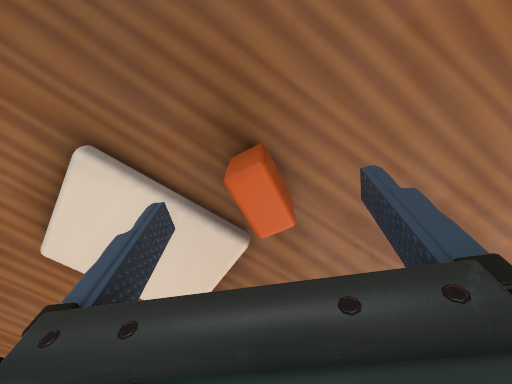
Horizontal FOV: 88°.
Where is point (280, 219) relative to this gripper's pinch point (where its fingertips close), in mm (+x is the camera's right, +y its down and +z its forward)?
(12, 12, 13)

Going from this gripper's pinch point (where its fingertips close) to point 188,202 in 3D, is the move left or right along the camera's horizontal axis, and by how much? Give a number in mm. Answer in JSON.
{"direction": "left", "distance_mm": 54}

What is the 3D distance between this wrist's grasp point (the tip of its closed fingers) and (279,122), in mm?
59

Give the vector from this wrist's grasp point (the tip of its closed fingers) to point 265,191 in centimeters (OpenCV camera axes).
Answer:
(0.3, -0.5, 0.4)

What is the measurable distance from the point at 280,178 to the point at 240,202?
1.48 inches

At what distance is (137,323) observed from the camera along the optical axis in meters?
0.063

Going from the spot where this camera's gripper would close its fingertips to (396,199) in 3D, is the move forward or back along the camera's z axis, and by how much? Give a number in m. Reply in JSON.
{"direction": "back", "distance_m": 0.045}

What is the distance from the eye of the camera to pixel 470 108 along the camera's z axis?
0.169m

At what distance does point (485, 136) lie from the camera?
0.177 m

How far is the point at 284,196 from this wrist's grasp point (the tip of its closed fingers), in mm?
20

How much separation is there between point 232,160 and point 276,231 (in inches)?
2.19

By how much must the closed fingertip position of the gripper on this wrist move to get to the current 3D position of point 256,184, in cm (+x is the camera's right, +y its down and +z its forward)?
(-0.3, -0.9, 0.2)

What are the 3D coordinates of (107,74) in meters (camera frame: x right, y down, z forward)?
(-0.094, -0.075, 0.168)

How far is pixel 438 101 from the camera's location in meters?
0.168

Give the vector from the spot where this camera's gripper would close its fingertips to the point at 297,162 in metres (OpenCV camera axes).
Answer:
(0.027, -0.026, 0.037)

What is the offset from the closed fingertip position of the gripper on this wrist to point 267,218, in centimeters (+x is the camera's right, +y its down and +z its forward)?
(0.4, 1.2, 1.3)

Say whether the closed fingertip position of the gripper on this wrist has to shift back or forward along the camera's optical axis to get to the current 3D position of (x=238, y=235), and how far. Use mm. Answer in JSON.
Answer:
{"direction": "forward", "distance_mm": 52}

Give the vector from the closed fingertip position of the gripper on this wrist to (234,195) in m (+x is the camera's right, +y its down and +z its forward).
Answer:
(-0.016, -0.003, 0.007)

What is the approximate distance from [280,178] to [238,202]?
0.038 meters

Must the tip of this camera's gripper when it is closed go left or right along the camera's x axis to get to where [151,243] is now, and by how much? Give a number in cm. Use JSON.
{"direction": "left", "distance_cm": 5.6}
